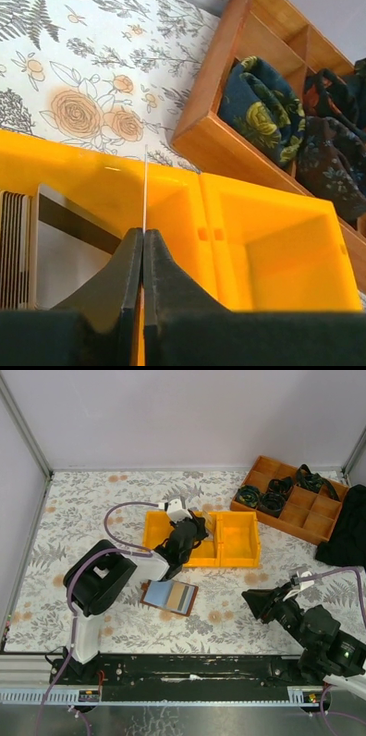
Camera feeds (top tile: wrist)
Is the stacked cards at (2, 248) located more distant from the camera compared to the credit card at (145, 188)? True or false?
False
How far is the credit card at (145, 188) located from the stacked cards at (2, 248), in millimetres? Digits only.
69
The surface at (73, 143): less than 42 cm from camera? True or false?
True
